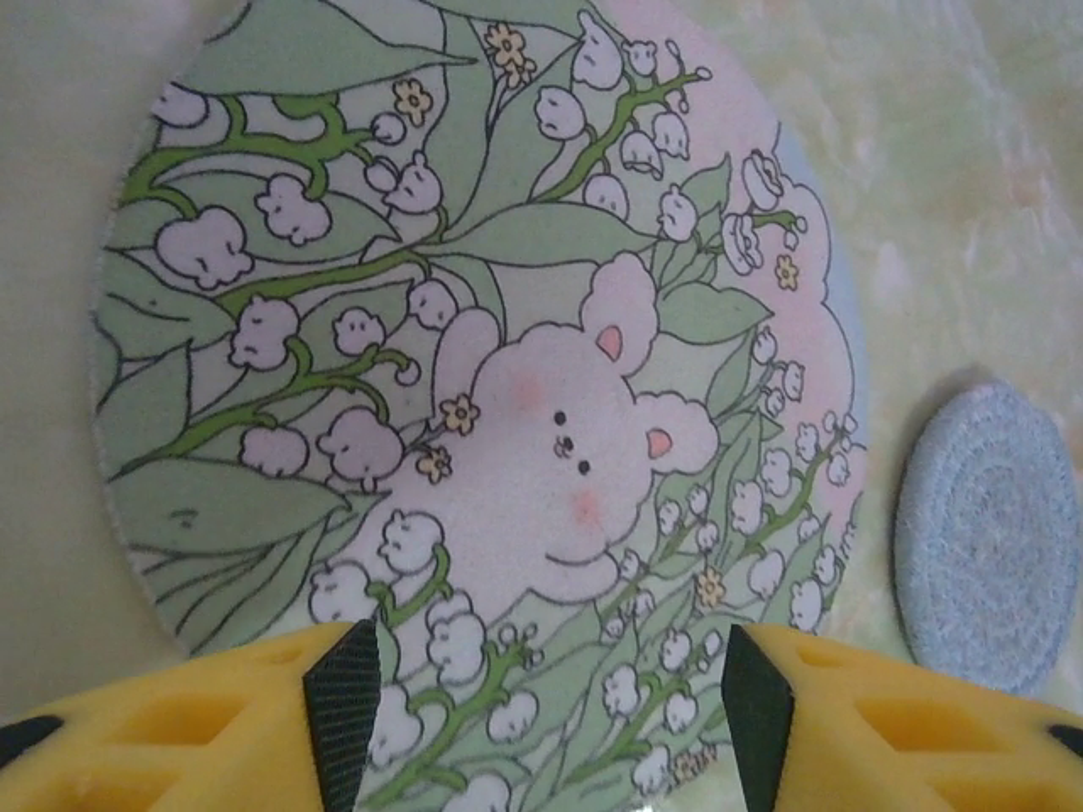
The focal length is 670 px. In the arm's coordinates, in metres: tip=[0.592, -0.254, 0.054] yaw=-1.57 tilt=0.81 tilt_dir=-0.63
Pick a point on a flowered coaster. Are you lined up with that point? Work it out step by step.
Flowered coaster: at (491, 388)
Going straight down, the gripper lands at: (464, 584)
Offset right in the image ≈ 0.004 m
Offset up in the image ≈ 0.037 m
Image right, in the arm's axes = (cos(yaw), sin(yaw)) = (cos(-1.57), sin(-1.57)) = (0.001, -1.000)
Image up, in the arm's axes = (-sin(yaw), cos(yaw)) = (1.000, 0.001)
Move = offset right × image right + offset up × image up = 0.004 × (0.001, -1.000) + 0.037 × (1.000, 0.001) = (0.037, -0.004) m
Goal = tip + move = (0.592, -0.254) + (0.037, -0.004) = (0.629, -0.258) m
Length of the move = √(0.037² + (-0.004)²) = 0.037 m
Lined up (within 0.02 m)? 0.037 ≥ 0.02, so no
